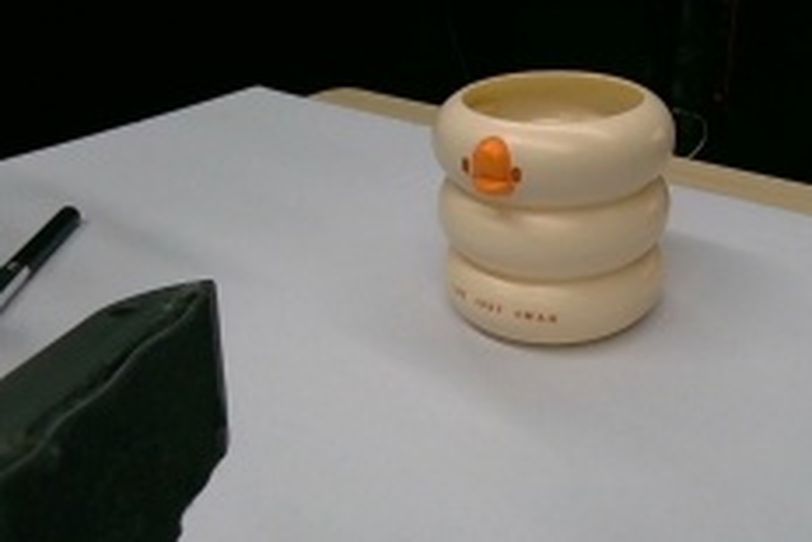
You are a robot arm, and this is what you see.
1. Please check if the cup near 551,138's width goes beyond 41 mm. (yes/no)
yes
